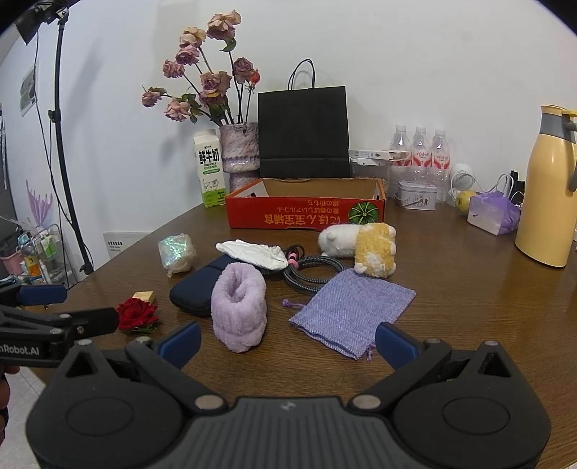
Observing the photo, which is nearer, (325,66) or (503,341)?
(503,341)

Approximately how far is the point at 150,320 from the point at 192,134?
31.24 inches

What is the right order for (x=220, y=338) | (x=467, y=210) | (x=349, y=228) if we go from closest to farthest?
(x=220, y=338) → (x=349, y=228) → (x=467, y=210)

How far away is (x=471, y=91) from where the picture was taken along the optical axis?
549mm

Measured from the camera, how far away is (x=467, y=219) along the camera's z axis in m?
0.566

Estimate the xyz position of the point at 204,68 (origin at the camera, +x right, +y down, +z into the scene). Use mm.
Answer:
(-292, -661, 715)

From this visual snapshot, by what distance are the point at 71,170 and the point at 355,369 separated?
162.2 cm

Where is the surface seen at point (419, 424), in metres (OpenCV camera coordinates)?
(0.028, 0.035, 0.044)

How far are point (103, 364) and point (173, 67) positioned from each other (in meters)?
0.804

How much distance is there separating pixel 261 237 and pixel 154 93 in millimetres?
582

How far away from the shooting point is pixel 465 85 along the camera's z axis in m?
0.547

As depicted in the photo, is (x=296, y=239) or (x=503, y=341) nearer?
(x=503, y=341)

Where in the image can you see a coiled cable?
[310,271]

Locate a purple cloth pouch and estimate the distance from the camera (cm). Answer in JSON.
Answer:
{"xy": [352, 312], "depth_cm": 28.0}

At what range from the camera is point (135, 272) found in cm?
42.0

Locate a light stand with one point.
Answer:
(60,145)

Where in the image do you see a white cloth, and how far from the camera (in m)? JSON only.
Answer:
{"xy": [252, 254], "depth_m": 0.365}

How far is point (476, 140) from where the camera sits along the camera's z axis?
61.5cm

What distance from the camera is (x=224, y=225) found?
0.595m

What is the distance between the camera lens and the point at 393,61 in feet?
1.911

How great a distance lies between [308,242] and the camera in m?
0.479

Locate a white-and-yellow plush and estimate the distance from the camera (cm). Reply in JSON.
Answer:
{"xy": [361, 245], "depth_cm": 35.1}
